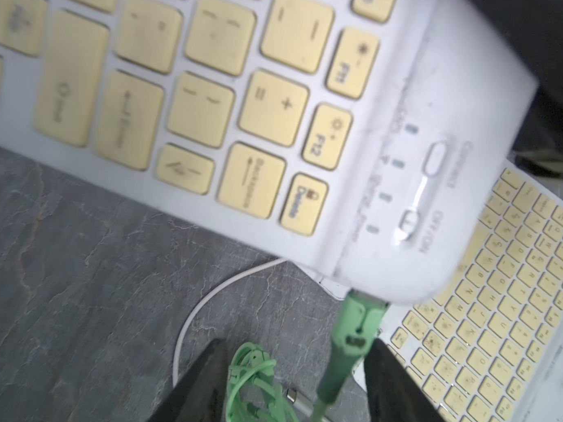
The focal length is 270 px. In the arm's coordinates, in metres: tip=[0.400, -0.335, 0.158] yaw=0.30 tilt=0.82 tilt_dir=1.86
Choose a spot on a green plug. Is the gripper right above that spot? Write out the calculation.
Green plug: at (357, 322)
Spot straight below the gripper: (296, 319)
Error right in the image ≈ 0.015 m
Error up in the image ≈ 0.009 m
Image right, in the arm's axes = (cos(yaw), sin(yaw)) = (cos(0.30), sin(0.30)) = (0.955, 0.296)
Image up, in the arm's axes = (-sin(yaw), cos(yaw)) = (-0.296, 0.955)
Move = error right × image right + error up × image up = 0.015 × (0.955, 0.296) + 0.009 × (-0.296, 0.955) = (0.012, 0.013) m
Goal = tip + move = (0.400, -0.335) + (0.012, 0.013) = (0.412, -0.322) m
Distance to move = √(0.012² + 0.013²) = 0.018 m
Lined up (within 0.02 m)? 0.018 < 0.02, so yes
